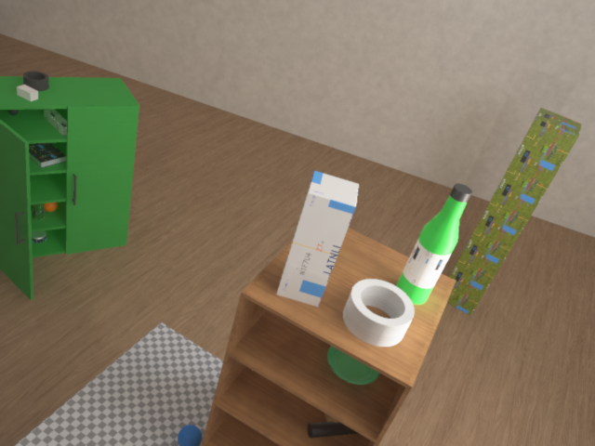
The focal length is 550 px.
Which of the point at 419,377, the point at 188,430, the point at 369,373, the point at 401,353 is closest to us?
the point at 401,353

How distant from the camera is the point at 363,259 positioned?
1.058m

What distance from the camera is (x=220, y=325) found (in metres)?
2.719

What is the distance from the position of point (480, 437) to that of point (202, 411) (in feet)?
5.532

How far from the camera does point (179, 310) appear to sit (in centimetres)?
273.1

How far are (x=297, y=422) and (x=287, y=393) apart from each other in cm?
6.7

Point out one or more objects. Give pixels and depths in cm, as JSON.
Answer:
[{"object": "box", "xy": [318, 238], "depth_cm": 84.2}, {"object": "bottle", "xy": [433, 247], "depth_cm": 91.8}, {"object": "ball", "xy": [190, 436], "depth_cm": 126.5}]

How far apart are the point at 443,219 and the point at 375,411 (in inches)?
13.92

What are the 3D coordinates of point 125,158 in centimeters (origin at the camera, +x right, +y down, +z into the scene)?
(-83.7, -31.4, 267.7)

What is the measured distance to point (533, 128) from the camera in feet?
8.768

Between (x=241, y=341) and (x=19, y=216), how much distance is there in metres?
1.718

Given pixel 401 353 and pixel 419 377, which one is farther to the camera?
pixel 419 377

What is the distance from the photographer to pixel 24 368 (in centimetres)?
226.6

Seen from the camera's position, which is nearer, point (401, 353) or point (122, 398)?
point (401, 353)

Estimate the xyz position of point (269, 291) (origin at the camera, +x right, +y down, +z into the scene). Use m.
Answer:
(-0.047, 0.114, 0.920)

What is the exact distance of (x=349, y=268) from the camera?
102.5 cm

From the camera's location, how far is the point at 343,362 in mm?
1026

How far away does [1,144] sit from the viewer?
7.242 feet
